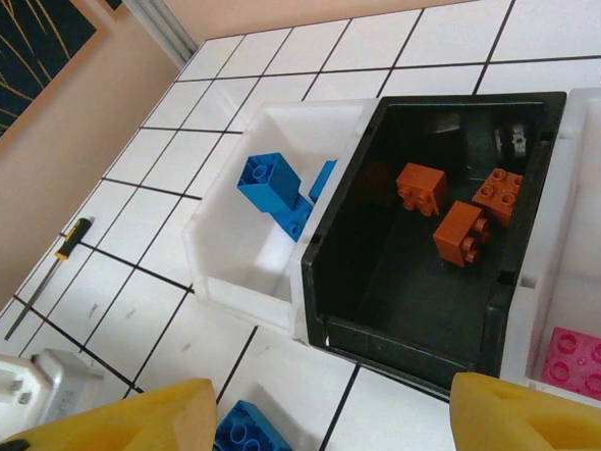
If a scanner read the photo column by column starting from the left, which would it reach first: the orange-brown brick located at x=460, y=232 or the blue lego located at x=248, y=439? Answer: the blue lego
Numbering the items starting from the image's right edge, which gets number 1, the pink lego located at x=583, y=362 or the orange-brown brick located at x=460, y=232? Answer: the pink lego
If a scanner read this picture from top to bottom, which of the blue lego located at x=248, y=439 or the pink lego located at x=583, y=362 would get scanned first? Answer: the pink lego
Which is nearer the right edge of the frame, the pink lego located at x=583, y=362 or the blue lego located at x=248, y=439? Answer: the pink lego
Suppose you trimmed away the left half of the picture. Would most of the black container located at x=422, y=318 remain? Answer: yes
